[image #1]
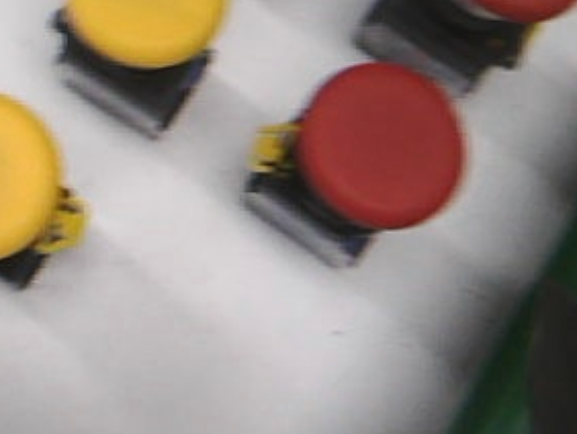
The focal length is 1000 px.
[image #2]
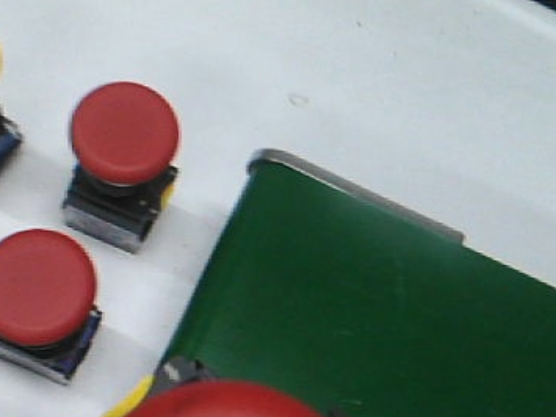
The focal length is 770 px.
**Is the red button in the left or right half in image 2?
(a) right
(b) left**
(b)

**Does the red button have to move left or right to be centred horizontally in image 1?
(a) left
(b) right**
(a)

